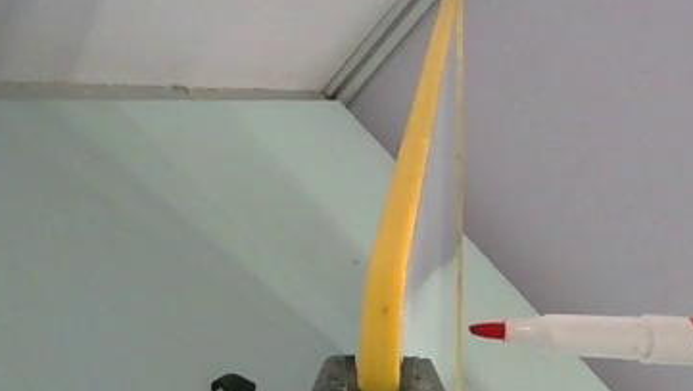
Prompt: Guess how far the surface at (290, 48) is from the lens.
Response: 31.4 inches.

Prompt: If you stretched a string from the surface at (290, 48) straight to the surface at (271, 332), how long would it be?
Response: 14.3 inches.

Prompt: camera-to-surface at (678, 45) minus camera-to-surface at (271, 223)?
Response: 7.4 inches.

Prompt: please estimate depth for the surface at (166, 388)
Response: 16.2 inches.

Prompt: The surface at (686, 142) is how far from the camera?
Response: 31.8 inches.

Prompt: What's the camera-distance offset of the surface at (240, 41) beyond the surface at (271, 332)?
Response: 8.3 inches.

Prompt: Distance between the surface at (678, 45) and the surface at (166, 388) please
Response: 24.4 inches.

